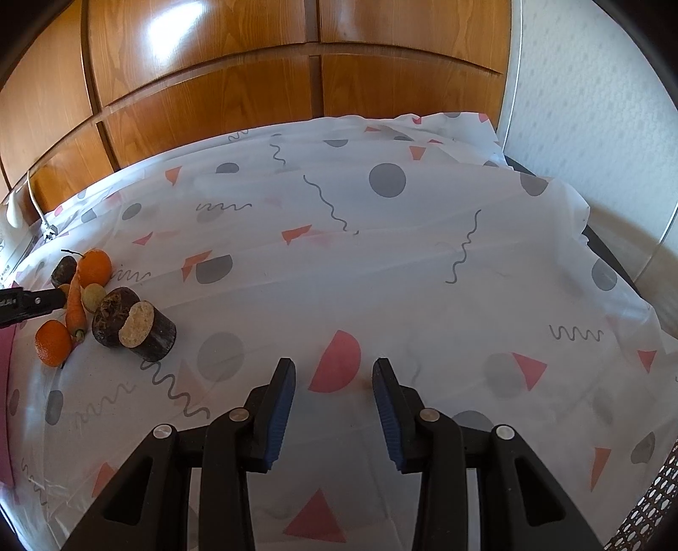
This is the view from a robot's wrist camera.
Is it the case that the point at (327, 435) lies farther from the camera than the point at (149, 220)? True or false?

False

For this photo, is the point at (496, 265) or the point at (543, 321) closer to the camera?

point at (543, 321)

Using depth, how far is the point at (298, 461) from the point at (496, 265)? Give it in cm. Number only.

18

